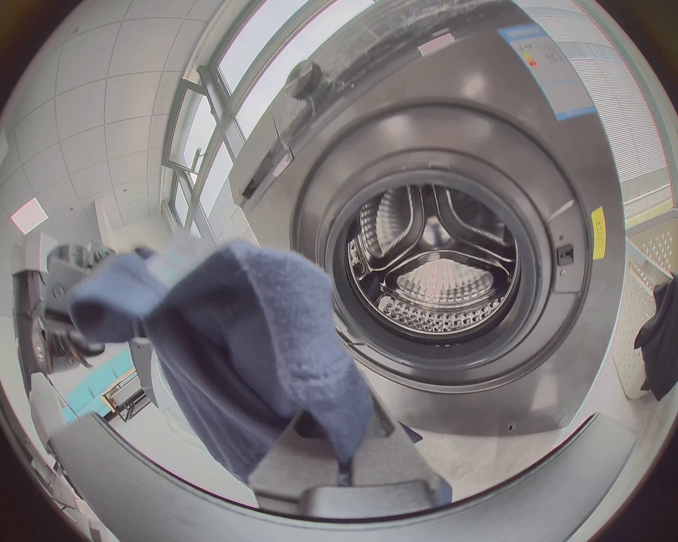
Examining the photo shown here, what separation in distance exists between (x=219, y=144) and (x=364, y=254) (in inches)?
76.95

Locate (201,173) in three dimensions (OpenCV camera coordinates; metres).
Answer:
(-1.735, -1.213, 1.784)

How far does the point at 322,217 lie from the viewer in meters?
0.28

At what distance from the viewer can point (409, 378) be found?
32.9 cm

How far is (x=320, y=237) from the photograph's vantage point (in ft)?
0.99

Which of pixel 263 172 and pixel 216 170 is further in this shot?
pixel 216 170

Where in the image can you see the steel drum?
(434, 261)

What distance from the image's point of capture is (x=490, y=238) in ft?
1.24

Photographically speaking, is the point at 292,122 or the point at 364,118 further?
the point at 292,122

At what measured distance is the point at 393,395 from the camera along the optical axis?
1.239 feet

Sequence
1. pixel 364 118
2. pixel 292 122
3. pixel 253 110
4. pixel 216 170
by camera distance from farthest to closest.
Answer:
pixel 216 170 → pixel 253 110 → pixel 292 122 → pixel 364 118

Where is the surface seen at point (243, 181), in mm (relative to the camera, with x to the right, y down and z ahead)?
(-194, -180, 320)

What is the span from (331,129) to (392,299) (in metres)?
0.51

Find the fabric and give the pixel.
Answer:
(268, 339)

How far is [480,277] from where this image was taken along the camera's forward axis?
1.431 ft

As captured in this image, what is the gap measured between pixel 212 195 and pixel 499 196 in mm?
2598

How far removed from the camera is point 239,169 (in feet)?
1.05

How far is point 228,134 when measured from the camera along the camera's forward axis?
1.17 metres

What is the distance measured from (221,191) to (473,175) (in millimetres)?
2253
